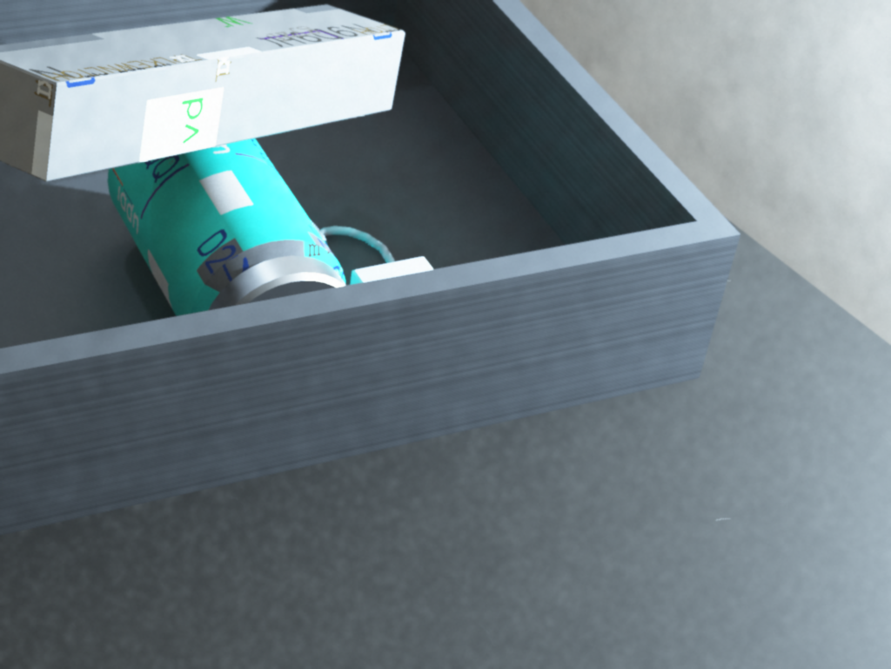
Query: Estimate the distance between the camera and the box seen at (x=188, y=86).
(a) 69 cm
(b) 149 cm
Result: (a)
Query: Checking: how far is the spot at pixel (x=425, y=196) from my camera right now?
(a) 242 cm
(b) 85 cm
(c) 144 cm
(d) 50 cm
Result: (b)
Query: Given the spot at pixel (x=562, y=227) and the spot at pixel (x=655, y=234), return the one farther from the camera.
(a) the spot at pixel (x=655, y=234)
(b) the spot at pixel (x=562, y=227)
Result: (b)
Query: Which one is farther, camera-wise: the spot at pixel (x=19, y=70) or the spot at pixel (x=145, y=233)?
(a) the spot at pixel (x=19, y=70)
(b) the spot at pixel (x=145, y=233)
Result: (b)
